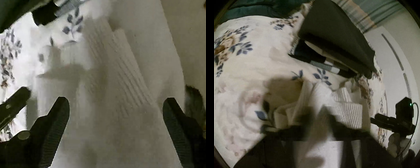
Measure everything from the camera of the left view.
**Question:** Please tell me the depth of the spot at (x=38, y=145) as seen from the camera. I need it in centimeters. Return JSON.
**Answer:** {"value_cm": 7.9}

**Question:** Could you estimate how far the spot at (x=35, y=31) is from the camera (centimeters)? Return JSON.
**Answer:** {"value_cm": 39.3}

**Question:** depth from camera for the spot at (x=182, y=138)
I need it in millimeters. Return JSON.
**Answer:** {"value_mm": 82}

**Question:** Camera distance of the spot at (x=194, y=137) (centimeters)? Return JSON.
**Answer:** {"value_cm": 7.6}

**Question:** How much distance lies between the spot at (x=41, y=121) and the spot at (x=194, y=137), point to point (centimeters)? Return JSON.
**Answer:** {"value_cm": 8.2}

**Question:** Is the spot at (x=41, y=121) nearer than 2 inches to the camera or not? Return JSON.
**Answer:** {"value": false}

